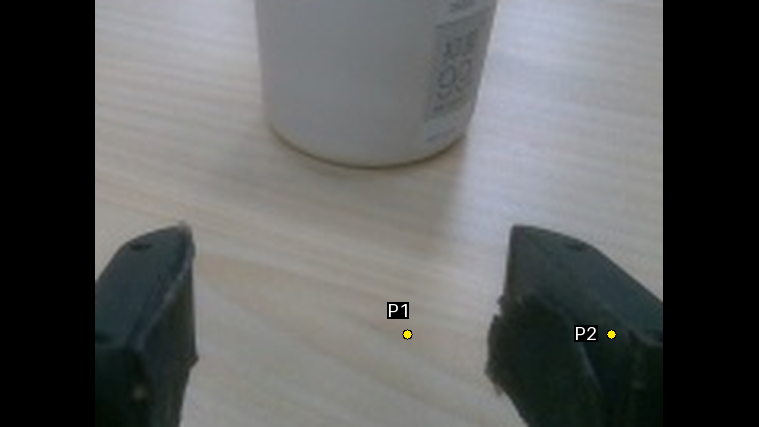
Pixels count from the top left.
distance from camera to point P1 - 16.4 cm
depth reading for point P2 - 7.8 cm
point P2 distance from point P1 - 8.9 cm
